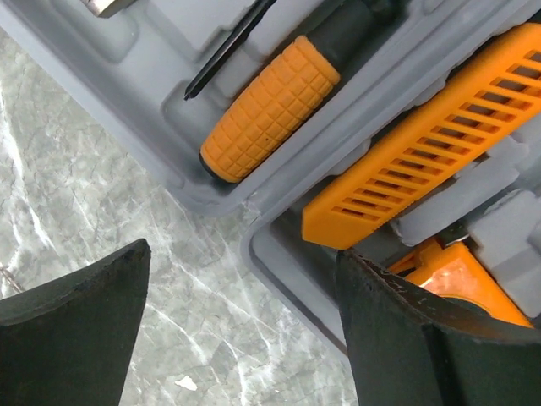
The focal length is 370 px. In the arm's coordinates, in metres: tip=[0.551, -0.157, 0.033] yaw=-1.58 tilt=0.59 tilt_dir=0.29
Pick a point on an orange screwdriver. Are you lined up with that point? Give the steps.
Orange screwdriver: pixel (277, 101)
Going straight down, the gripper lands at: (242, 248)
Error right in the picture ≈ 0.014 m
Error up in the picture ≈ 0.058 m
Picture right, in the arm's axes = (cos(yaw), sin(yaw)) = (cos(-1.58), sin(-1.58)) = (-0.009, -1.000)
Picture up, in the arm's axes = (-sin(yaw), cos(yaw)) = (1.000, -0.009)
Move = error right * picture right + error up * picture up = 0.014 * (-0.009, -1.000) + 0.058 * (1.000, -0.009) = (0.058, -0.015) m
New position = tip + move = (0.551, -0.157) + (0.058, -0.015) = (0.609, -0.172) m
Length of the move = sqrt(0.058^2 + (-0.015)^2) = 0.060 m
Lined up (within 0.02 m)? 0.060 >= 0.02, so no
